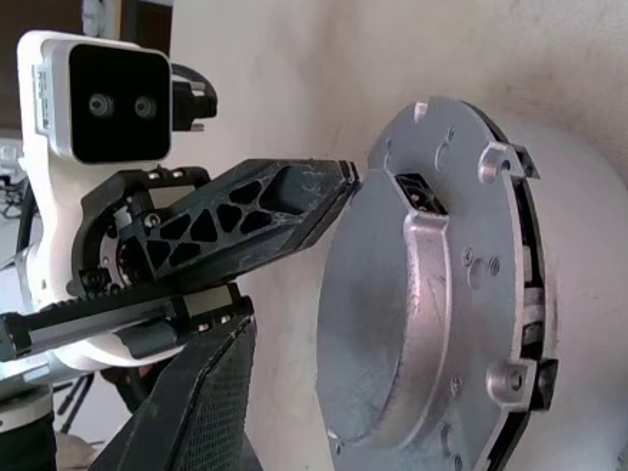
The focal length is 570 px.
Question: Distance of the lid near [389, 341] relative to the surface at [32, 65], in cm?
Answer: Looks like 14.0 cm.

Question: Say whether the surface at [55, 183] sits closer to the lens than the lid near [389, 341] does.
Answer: nope

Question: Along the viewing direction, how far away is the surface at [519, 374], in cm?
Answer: Close to 7.2 cm.

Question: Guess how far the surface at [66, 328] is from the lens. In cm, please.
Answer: Maybe 14.2 cm.

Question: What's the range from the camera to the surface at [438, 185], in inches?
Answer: Close to 3.9 in.

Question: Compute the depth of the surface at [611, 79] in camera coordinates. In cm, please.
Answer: The depth is 11.6 cm.

